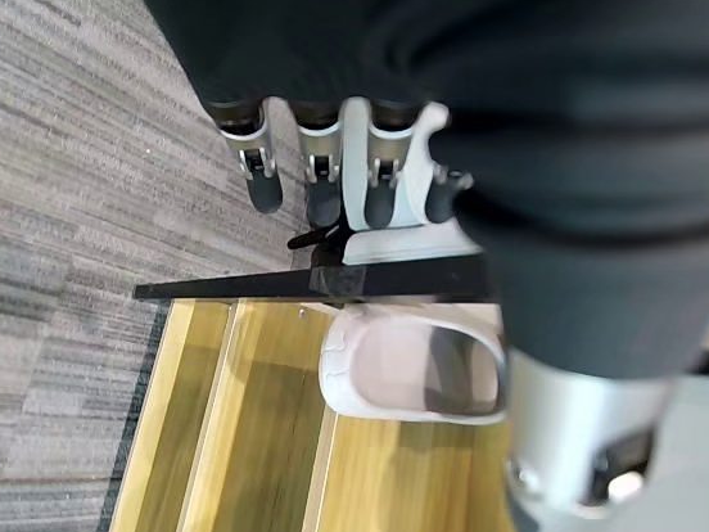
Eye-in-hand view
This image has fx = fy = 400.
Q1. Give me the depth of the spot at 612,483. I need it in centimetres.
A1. 7 centimetres.

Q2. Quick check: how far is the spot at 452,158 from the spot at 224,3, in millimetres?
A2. 40 millimetres.

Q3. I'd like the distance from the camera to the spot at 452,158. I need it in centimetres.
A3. 6 centimetres.

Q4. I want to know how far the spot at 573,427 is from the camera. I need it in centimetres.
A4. 7 centimetres.

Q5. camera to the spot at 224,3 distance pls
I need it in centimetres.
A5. 6 centimetres.

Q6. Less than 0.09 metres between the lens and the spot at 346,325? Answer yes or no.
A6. No.

